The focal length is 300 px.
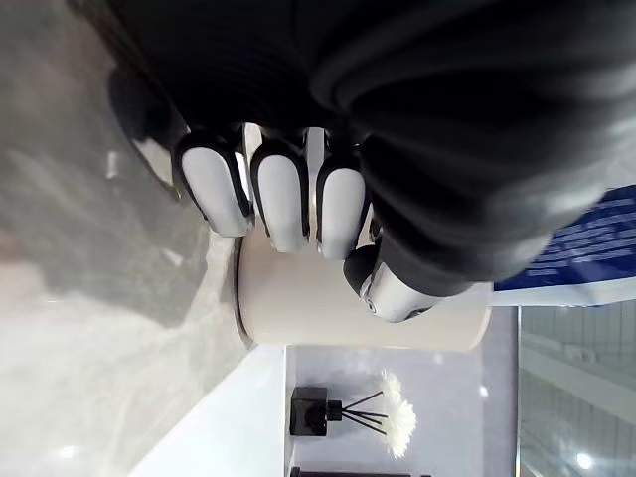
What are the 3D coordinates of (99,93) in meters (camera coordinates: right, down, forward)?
(-0.052, -0.036, 0.068)

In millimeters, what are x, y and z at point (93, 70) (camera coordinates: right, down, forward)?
(-52, -40, 66)

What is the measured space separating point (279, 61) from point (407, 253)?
0.165ft

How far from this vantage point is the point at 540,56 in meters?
0.038

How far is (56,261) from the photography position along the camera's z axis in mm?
60

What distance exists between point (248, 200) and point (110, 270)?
0.048 metres

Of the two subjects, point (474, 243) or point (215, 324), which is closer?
point (474, 243)

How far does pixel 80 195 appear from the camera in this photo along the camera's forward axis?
0.214 ft

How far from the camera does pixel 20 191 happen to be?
0.173ft

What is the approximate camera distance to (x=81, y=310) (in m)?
0.067

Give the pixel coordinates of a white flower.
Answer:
[398, 424]

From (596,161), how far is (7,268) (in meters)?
0.099

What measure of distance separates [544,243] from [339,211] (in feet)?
0.183

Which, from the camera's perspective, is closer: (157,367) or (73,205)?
(73,205)

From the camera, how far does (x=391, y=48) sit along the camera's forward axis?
0.045 m

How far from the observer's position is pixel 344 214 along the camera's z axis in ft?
0.326

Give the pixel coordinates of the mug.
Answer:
(358, 309)

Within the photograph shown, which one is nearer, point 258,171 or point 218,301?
point 258,171

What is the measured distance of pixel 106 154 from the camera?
0.071 metres
